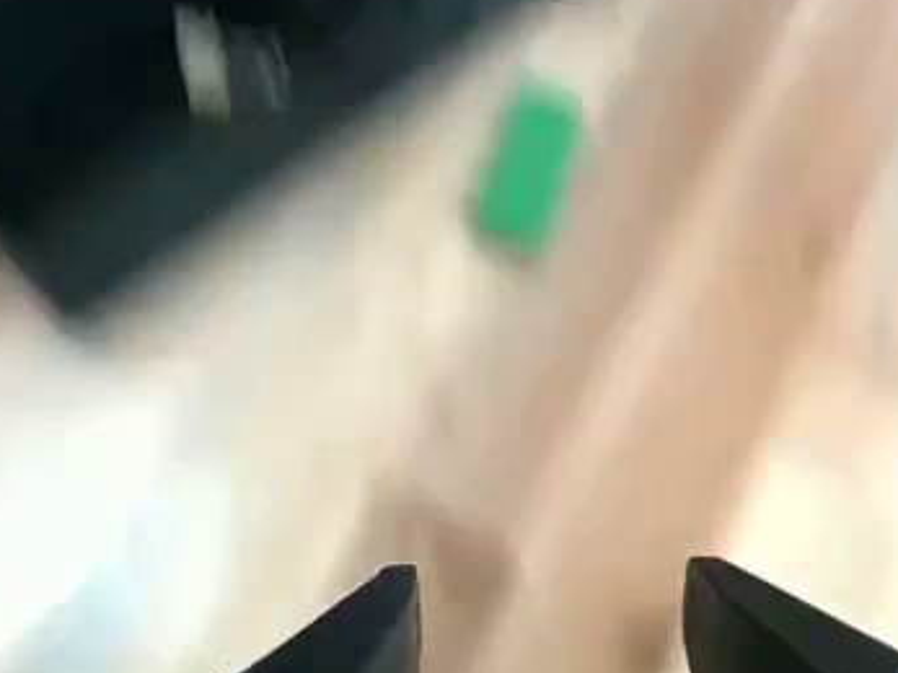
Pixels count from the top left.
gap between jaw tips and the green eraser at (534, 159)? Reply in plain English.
The fingertips are 14 cm from the green eraser at (534, 159).
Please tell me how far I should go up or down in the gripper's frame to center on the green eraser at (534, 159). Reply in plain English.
In the gripper's own frame, the vertical correction needed to align with the green eraser at (534, 159) is 5 cm up.
